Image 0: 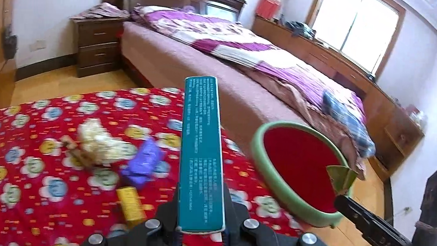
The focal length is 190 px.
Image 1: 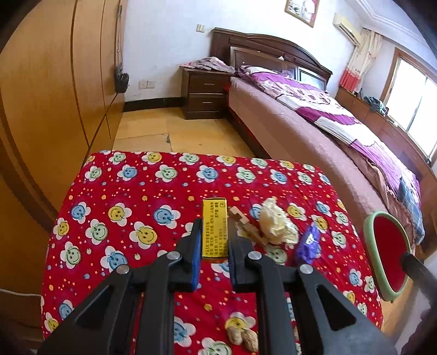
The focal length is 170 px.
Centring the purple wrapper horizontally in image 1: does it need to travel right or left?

left

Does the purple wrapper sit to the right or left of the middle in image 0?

left

